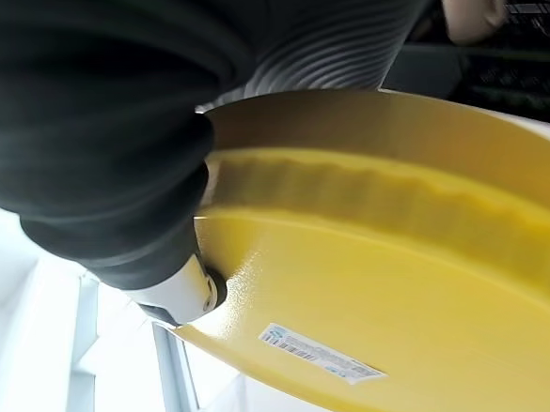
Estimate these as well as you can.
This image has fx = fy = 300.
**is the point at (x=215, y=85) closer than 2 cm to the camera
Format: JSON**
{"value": false}

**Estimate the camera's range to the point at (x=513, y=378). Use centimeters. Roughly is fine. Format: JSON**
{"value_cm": 11}

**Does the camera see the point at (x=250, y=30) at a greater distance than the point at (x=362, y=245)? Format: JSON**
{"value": false}

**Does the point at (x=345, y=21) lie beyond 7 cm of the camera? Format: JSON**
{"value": true}

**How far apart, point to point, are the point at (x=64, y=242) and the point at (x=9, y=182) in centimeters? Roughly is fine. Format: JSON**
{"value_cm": 2}

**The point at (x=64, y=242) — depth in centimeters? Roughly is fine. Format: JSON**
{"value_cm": 7}

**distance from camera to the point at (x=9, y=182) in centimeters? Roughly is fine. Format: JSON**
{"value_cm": 5}

